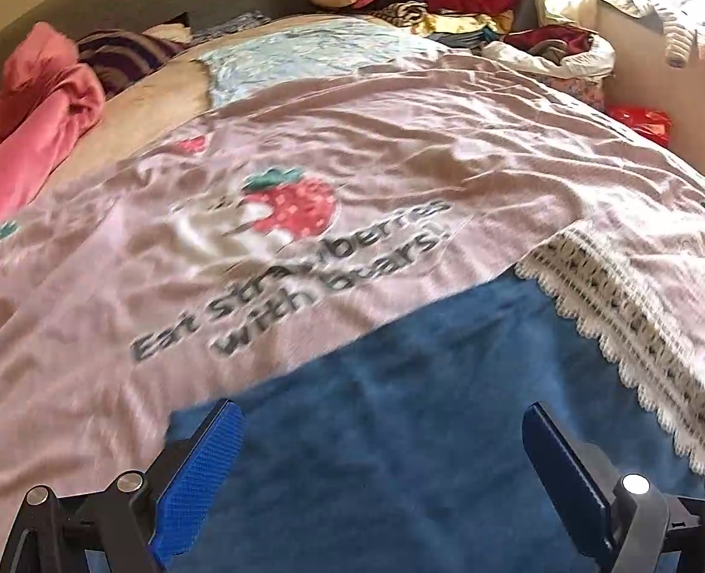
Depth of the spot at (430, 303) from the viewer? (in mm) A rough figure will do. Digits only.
216
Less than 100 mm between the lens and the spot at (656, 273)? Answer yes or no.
no
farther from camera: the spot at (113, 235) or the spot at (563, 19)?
spot at (563, 19)
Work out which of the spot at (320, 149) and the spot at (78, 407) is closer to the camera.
spot at (78, 407)
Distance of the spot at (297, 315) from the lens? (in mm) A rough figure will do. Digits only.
228
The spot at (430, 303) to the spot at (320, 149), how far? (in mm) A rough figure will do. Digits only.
236
